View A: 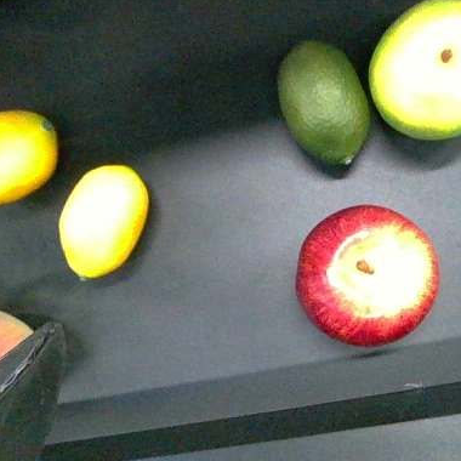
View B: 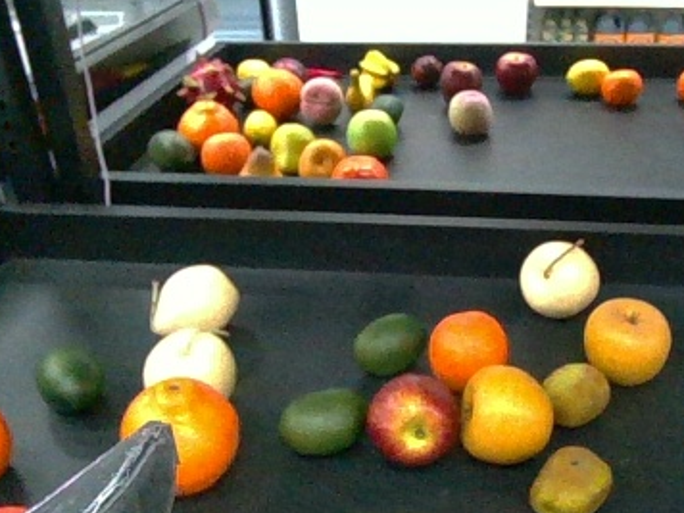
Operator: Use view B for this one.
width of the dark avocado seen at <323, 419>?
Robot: About 7.6 cm
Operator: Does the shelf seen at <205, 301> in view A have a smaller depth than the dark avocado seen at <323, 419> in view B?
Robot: Yes
